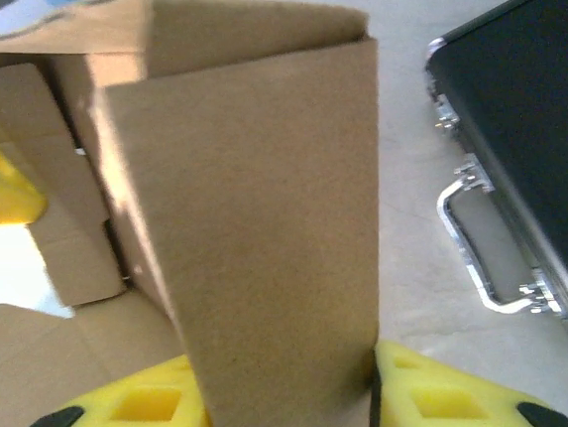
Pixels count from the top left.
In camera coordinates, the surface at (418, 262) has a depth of 31.1 cm.
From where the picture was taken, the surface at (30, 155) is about 20.4 cm away.
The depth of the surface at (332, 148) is 6.9 cm.
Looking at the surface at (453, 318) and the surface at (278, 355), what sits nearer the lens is the surface at (278, 355).
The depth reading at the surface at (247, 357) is 6.8 cm.
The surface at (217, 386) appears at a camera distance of 6.6 cm.
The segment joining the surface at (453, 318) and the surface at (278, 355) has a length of 26.0 cm.
